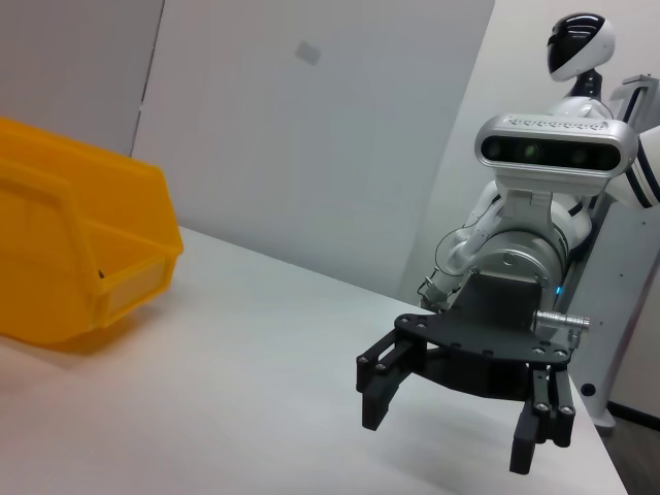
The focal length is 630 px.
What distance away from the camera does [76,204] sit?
0.393m

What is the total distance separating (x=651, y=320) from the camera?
2.705 meters

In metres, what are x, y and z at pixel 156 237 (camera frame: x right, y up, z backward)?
(-0.138, 0.010, -0.523)

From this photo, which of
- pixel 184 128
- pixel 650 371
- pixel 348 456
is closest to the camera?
pixel 348 456

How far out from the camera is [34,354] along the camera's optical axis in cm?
42.1

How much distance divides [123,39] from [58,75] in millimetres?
99

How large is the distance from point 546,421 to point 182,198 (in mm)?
652

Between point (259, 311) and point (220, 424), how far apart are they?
0.218 metres

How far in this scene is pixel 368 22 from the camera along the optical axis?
2.553 feet

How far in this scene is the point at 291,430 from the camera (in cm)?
41.9

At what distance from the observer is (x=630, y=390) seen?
109.95 inches

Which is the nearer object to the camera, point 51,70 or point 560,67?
point 51,70

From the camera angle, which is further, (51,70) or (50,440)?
(51,70)

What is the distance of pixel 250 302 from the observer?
2.070 ft

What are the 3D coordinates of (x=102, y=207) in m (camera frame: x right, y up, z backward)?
(-0.183, 0.035, -0.524)

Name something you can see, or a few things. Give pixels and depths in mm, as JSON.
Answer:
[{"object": "trash can", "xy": [72, 257], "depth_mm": 400}]

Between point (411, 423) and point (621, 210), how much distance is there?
1630 mm

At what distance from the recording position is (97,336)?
46.9cm
